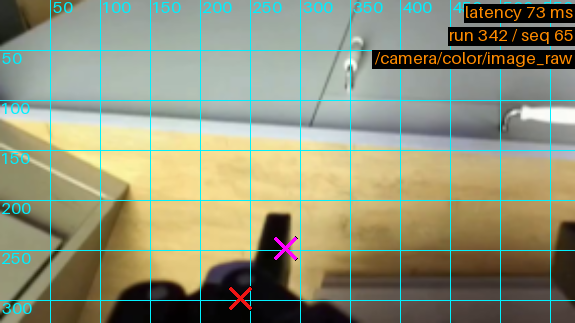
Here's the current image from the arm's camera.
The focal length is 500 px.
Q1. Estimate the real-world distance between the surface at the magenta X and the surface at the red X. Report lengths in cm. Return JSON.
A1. {"result_cm": 2.9}

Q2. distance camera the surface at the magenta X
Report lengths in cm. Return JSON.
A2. {"result_cm": 13.5}

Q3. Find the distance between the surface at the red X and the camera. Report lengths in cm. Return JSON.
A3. {"result_cm": 10.9}

